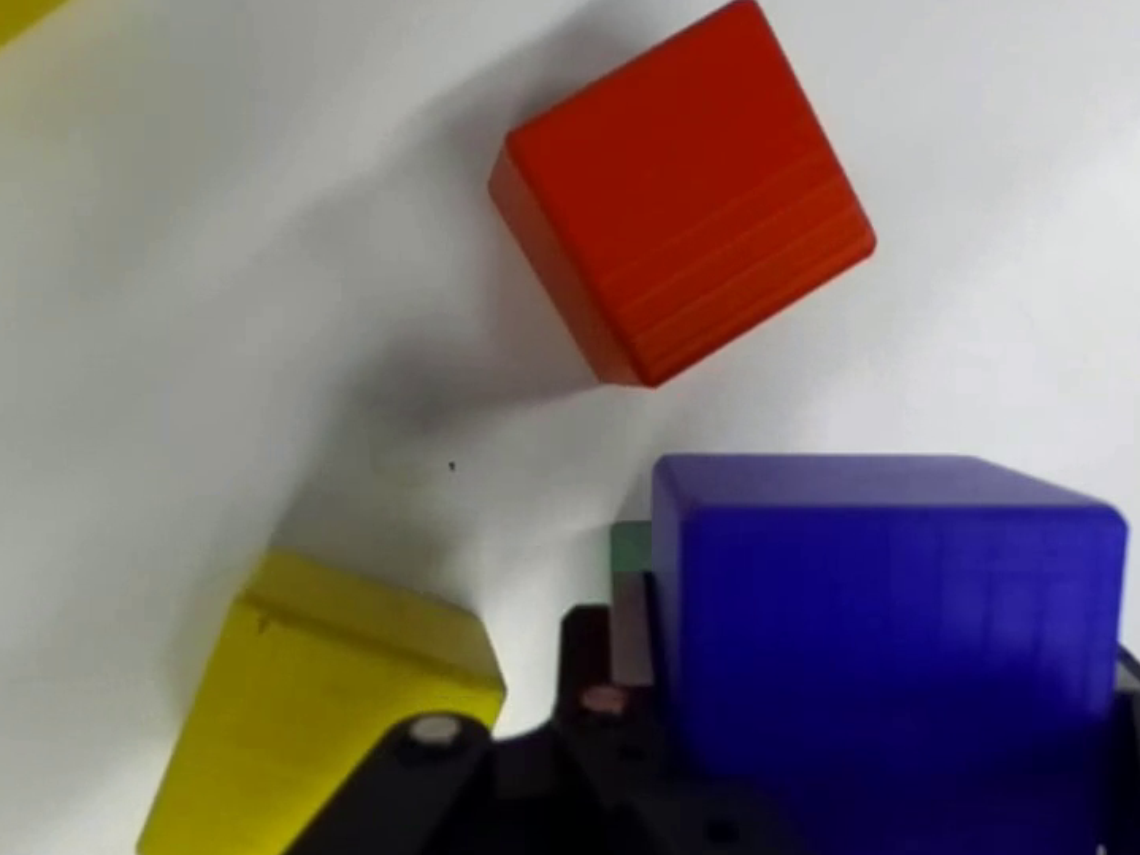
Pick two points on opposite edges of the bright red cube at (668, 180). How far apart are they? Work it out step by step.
True size ≈ 4.9 cm
Edge pixels: (607, 74), (754, 326)
Size in the image = √((754 − 607)² + (326 − 74)²) = 292 px
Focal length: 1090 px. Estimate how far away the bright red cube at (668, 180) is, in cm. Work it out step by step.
Depth = focal length × true size ÷ size in the image = 1090 × 4.9 ÷ 292 = 18.3 cm
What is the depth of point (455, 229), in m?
0.226
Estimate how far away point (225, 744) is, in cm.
18.2
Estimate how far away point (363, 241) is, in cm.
22.3
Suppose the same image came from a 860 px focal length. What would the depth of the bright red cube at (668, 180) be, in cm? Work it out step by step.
Depth = focal length × true size ÷ size in the image = 860 × 4.9 ÷ 292 = 14.4 cm
